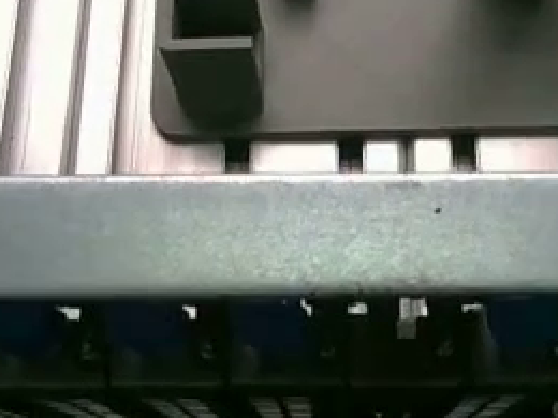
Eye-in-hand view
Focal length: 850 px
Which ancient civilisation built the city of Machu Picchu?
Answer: The Inca
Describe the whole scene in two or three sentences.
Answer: A pale metallic bar runs straight across the middle of the view. Above it is a dark grey plate with a raised box-like part, resting over a light ribbed surface. Below the bar it is mostly dark, with bluish areas and a few small bright spots.
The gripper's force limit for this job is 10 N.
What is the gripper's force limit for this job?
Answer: 10 N
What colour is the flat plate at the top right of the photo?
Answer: Dark grey
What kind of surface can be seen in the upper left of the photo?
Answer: It is a light, metallic-looking surface with long grooves.
Checking: how far is the grey fixture seen at [398, 22] from my camera right now? Measure in centimeters. Round it.
Answer: 31 cm
